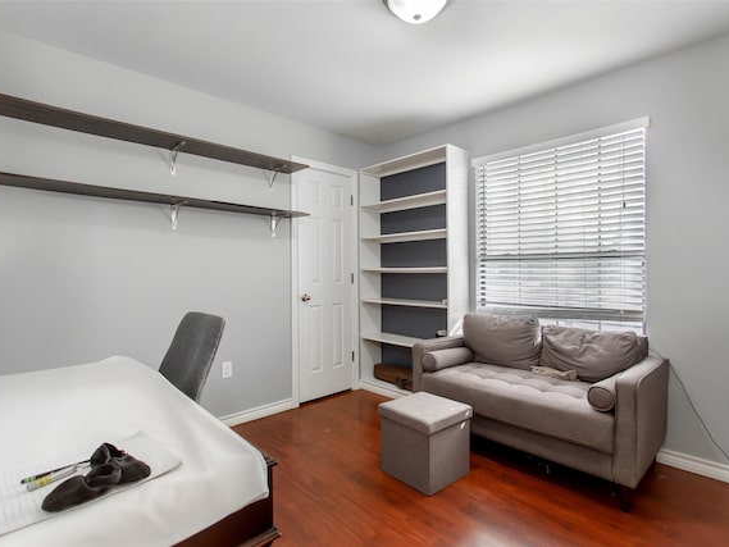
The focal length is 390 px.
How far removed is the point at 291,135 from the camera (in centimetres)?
338

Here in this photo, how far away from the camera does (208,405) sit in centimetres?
290

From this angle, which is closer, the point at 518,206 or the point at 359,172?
the point at 518,206

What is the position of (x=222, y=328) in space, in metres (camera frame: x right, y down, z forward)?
(-0.61, 0.24, 1.66)

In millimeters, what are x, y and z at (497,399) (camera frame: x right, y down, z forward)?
(793, 745, 2265)

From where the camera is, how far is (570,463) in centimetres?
202

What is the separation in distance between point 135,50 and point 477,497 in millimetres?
3204

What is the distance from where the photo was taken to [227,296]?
300cm

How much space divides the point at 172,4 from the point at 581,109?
2607 millimetres

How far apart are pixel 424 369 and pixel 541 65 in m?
2.16

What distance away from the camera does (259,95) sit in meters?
2.92

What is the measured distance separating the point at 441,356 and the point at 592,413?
104 cm

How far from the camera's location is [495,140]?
10.4 ft

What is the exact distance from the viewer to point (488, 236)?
322cm

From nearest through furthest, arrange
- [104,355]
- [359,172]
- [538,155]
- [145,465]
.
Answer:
[145,465]
[104,355]
[538,155]
[359,172]

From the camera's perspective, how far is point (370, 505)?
77.0 inches

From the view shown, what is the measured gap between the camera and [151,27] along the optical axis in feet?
6.98

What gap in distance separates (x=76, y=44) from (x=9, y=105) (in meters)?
0.56

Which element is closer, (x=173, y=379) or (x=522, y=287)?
(x=173, y=379)

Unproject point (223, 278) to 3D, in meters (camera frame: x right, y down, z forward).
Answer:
(-1.08, 0.04, 2.98)

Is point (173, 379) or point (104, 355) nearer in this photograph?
point (173, 379)

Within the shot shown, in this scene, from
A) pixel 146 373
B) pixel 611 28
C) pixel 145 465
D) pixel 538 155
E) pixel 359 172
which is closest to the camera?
pixel 145 465

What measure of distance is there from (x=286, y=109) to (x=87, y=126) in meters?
1.41
